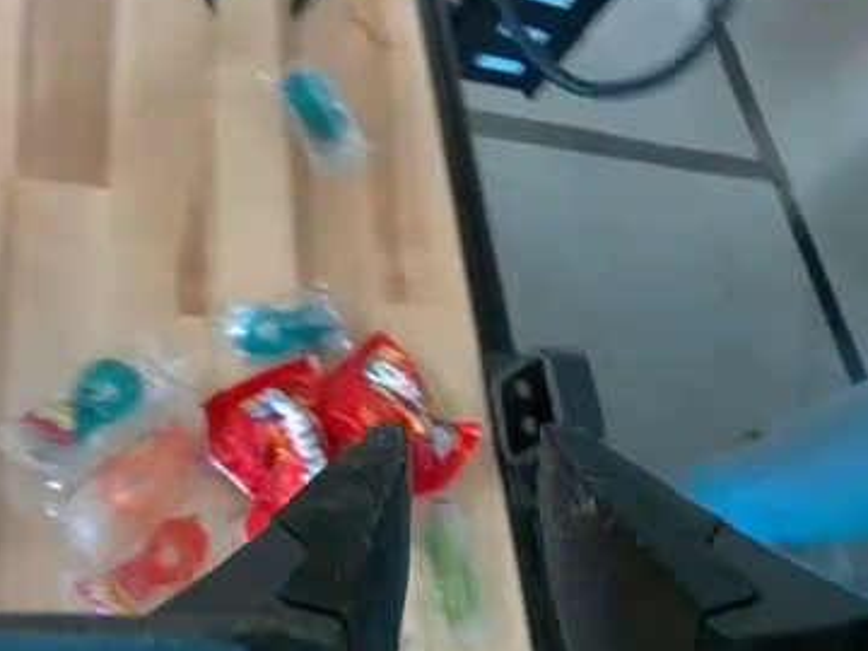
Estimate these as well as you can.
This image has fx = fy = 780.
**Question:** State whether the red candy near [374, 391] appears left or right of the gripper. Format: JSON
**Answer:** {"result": "left"}

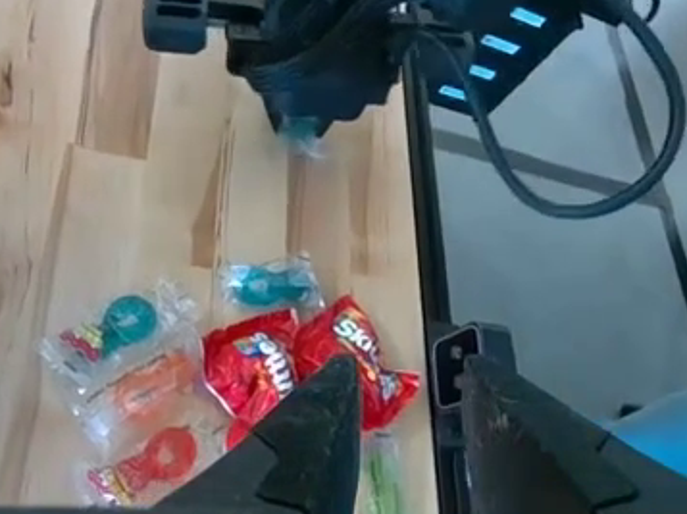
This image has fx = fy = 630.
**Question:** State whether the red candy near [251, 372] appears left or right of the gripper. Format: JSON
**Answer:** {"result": "left"}

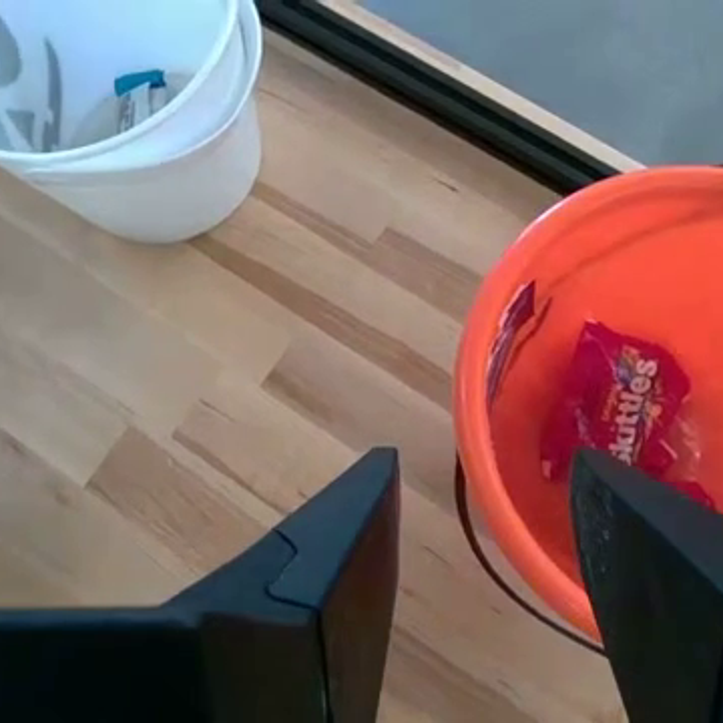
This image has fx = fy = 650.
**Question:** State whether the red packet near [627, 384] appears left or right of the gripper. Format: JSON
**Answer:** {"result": "right"}

